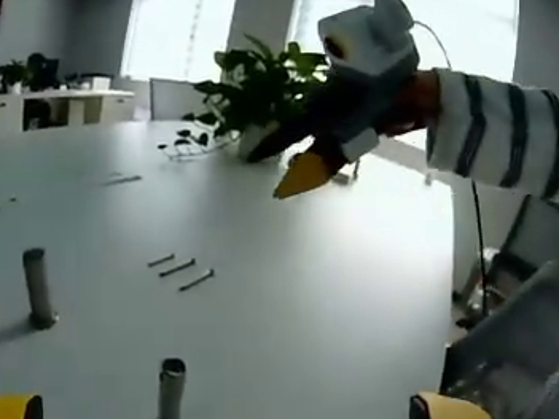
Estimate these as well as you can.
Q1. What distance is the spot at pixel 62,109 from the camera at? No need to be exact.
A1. 3184 mm

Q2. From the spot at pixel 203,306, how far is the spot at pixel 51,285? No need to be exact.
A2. 149 mm

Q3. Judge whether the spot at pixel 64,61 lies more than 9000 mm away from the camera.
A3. no

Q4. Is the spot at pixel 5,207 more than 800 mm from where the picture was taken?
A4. no

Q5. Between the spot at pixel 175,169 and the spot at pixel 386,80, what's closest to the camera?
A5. the spot at pixel 386,80

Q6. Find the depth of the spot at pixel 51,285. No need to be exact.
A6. 256 mm

